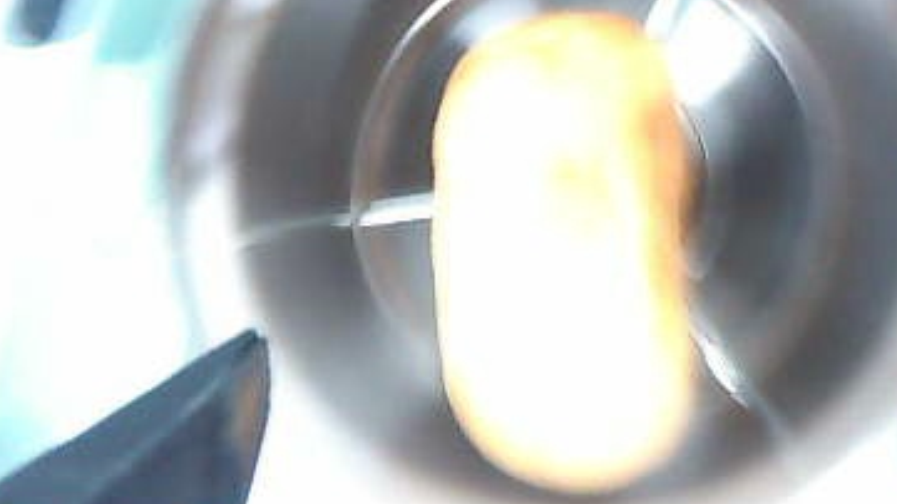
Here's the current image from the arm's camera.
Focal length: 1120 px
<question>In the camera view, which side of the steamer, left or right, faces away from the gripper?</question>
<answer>left</answer>
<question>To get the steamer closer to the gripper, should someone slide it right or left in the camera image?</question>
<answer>right</answer>
